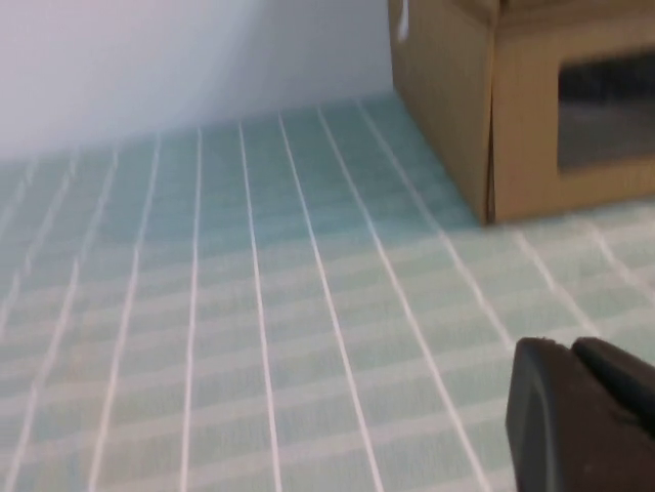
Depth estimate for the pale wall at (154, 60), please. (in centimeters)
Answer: ~58.4 cm
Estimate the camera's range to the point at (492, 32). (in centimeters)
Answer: ~34.3 cm
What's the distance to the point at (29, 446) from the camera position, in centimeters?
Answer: ~29.0 cm
